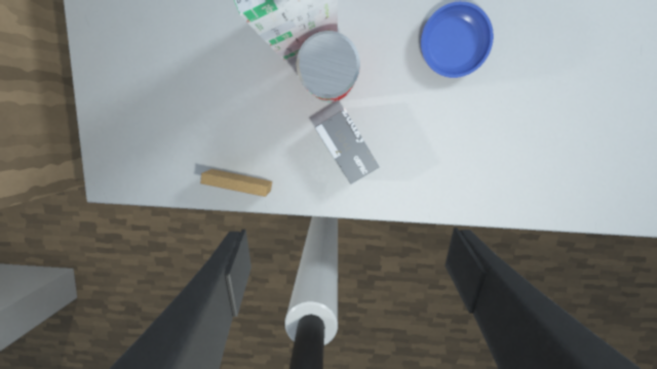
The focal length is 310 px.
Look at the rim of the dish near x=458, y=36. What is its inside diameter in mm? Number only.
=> 90
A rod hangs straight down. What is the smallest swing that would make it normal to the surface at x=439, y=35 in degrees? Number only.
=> 0
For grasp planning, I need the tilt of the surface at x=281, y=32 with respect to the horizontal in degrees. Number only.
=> 90
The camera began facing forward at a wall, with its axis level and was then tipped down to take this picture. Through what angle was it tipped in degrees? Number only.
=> 78
